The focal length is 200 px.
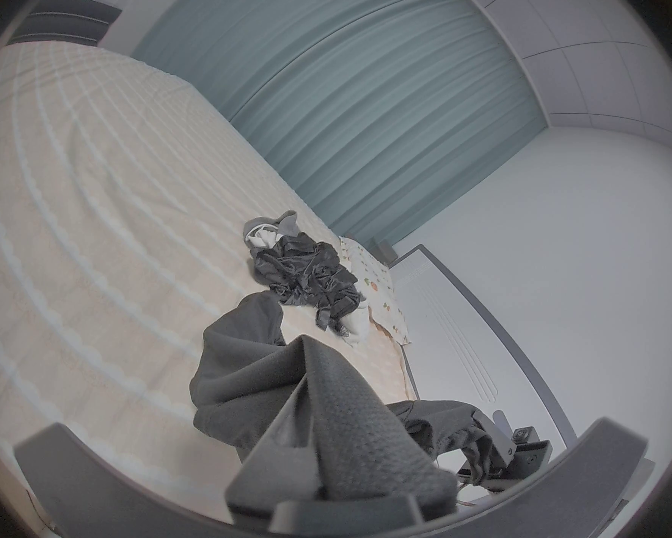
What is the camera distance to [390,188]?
152.6 cm

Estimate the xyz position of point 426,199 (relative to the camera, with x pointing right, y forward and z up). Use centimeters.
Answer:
(78.4, 157.1, 60.2)

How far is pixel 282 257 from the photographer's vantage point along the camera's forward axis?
43.3 centimetres

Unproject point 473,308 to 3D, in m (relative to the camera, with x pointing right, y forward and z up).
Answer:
(0.630, 0.788, -0.181)

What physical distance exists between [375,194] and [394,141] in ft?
1.487

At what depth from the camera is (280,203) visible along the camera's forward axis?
0.827 metres

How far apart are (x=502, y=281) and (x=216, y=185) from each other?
1.211 metres

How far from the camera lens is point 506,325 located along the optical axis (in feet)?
2.060

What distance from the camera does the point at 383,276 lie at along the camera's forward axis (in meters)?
1.244

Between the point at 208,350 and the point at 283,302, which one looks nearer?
the point at 208,350

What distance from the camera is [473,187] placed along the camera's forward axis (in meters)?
1.482

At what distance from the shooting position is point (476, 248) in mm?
1034

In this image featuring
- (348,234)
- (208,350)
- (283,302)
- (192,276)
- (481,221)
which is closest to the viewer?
(208,350)

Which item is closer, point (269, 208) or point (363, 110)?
point (269, 208)

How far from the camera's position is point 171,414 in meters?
0.137

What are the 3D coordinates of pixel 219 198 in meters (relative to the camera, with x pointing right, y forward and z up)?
(-0.306, 0.452, 0.185)

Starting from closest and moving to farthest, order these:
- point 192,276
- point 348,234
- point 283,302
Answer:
point 192,276, point 283,302, point 348,234

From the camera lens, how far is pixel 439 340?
79.8cm

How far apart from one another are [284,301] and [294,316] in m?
0.042

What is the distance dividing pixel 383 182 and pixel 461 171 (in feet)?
2.401

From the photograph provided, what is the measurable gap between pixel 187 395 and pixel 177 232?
26.8 centimetres

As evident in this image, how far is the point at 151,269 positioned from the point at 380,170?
1.592 meters

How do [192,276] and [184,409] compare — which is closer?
[184,409]
